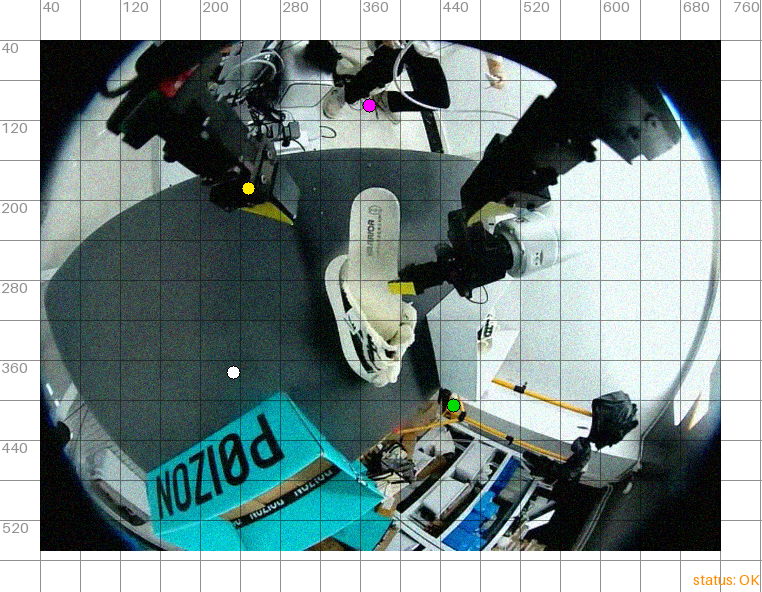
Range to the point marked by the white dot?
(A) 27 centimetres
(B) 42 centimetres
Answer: (A) 27 centimetres
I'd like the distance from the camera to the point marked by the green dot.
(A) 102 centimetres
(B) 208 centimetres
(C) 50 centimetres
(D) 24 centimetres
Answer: (B) 208 centimetres
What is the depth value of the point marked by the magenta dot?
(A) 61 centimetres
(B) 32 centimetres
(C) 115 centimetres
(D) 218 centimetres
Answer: (C) 115 centimetres
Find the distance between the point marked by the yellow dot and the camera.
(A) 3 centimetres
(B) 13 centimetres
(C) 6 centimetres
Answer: (C) 6 centimetres
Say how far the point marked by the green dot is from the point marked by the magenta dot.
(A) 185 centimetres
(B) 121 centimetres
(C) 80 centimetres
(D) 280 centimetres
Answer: (D) 280 centimetres
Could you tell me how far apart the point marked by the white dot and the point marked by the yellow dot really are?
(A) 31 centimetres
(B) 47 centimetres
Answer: (A) 31 centimetres
